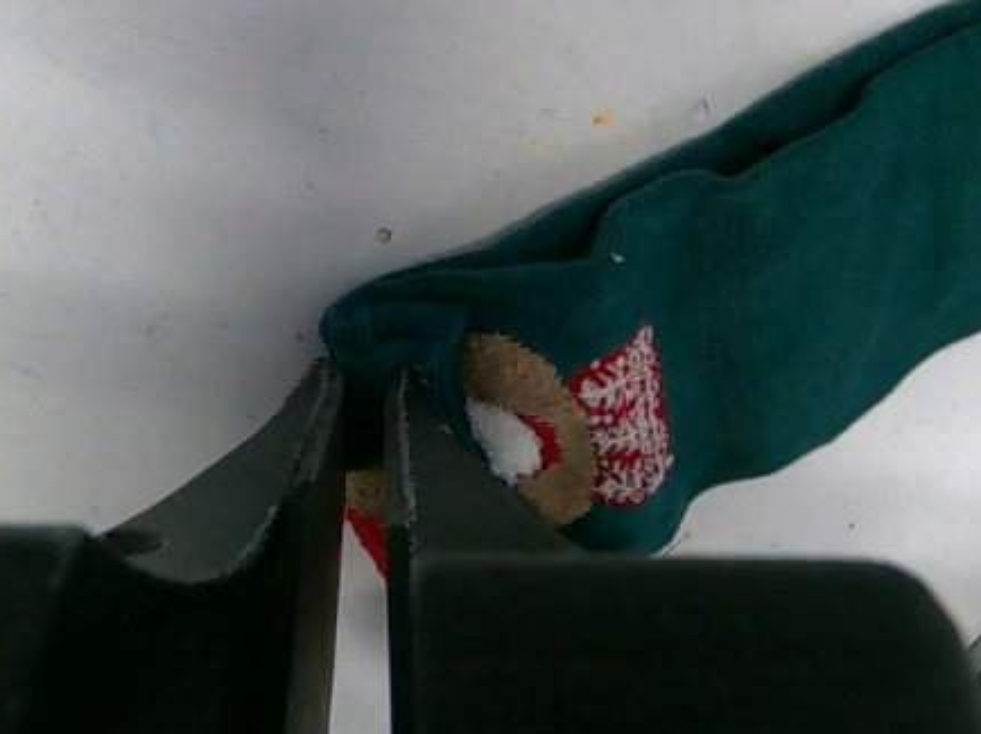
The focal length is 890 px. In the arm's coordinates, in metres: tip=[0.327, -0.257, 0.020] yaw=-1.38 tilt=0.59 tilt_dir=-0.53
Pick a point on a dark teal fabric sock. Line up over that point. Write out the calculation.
Dark teal fabric sock: pixel (817, 249)
Where the gripper would land: (349, 352)
Gap right in the image ≈ 0.092 m
Gap up in the image ≈ 0.012 m
Image right, in the arm's axes = (cos(yaw), sin(yaw)) = (cos(-1.38), sin(-1.38)) = (0.190, -0.982)
Image up, in the arm's axes = (-sin(yaw), cos(yaw)) = (0.982, 0.190)
Move = gap right · image right + gap up · image up = 0.092 · (0.190, -0.982) + 0.012 · (0.982, 0.190) = (0.029, -0.088) m
New position = tip + move = (0.327, -0.257) + (0.029, -0.088) = (0.356, -0.345) m
Length of the move = √(0.029² + (-0.088)²) = 0.093 m
Lined up before moving (within 0.02 m)? 0.093 ≥ 0.02, so no
